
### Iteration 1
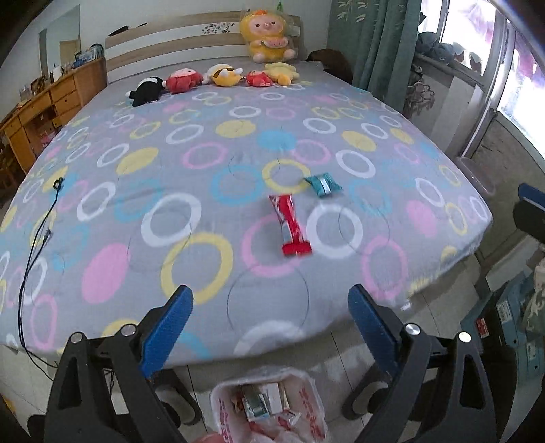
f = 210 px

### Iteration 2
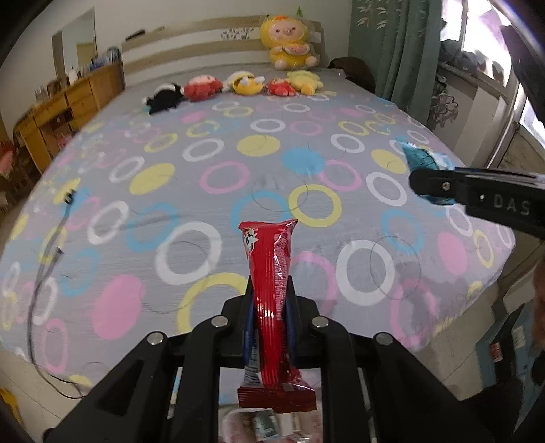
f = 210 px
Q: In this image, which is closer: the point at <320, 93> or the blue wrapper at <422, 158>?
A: The blue wrapper at <422, 158> is nearer the lens.
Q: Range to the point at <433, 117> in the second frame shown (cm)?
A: Close to 93.4 centimetres.
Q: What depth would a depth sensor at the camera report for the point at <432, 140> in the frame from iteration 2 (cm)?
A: Its depth is about 62.3 centimetres.
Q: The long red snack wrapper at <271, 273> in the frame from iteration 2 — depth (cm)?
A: Maybe 10.4 centimetres.
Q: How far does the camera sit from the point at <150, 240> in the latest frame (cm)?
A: Close to 30.5 centimetres.
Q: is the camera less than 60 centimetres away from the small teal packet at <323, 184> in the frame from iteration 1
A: Yes.
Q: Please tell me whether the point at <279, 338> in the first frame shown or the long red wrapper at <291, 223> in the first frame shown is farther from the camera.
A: That's the long red wrapper at <291, 223> in the first frame shown.
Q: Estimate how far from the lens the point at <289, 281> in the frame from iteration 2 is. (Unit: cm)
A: I'd estimate 11.0 centimetres.
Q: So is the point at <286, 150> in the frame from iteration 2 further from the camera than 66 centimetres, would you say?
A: No.
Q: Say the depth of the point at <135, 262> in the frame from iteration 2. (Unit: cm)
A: That's 27.8 centimetres.
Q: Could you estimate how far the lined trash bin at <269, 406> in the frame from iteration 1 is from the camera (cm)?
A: The depth is 43.3 centimetres.
